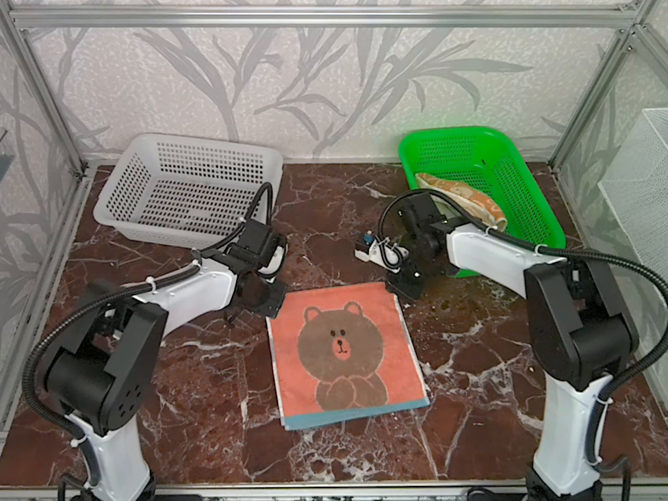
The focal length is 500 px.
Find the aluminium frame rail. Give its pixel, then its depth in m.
(21, 16), 0.959 m
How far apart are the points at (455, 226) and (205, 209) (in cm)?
59.9
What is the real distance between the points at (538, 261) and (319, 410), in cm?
46.0
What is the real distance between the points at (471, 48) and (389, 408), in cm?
73.2
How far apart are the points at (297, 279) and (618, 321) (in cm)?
59.5
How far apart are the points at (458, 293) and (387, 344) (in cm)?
19.2
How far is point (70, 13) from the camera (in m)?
0.960
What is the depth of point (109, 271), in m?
1.048
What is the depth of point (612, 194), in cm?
91.5
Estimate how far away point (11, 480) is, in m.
0.801
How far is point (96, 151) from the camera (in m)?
1.258
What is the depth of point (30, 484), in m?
0.791
